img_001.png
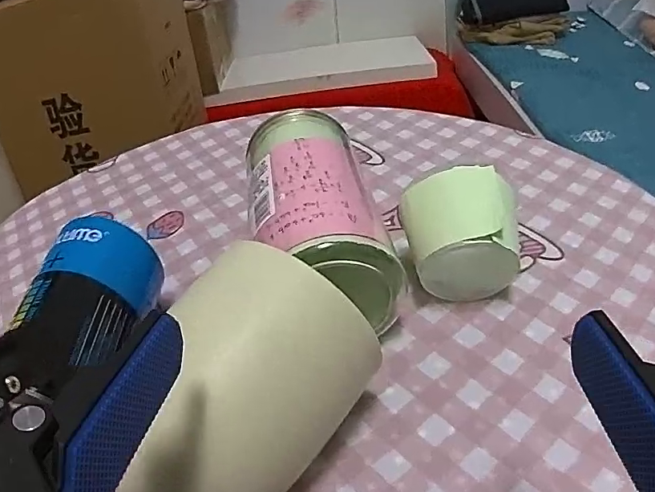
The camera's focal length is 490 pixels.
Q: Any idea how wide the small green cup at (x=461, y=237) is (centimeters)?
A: 5.3
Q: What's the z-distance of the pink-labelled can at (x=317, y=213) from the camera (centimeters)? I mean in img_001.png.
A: 21.4
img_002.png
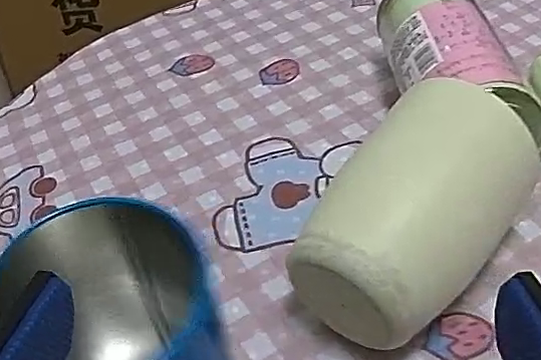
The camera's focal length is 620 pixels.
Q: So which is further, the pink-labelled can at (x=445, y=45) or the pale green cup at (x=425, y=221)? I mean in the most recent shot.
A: pink-labelled can
